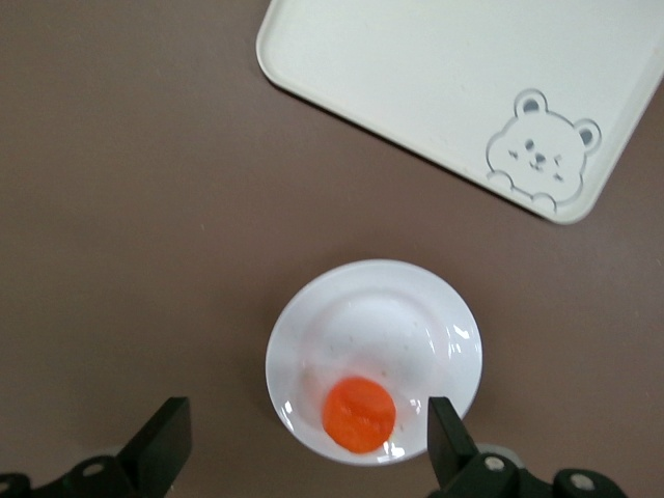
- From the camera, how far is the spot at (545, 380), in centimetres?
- 45.7 centimetres
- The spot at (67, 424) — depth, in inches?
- 16.9 inches
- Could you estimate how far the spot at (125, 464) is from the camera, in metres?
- 0.112 metres
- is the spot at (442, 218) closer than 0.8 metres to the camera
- yep
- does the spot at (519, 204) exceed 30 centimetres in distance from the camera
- yep
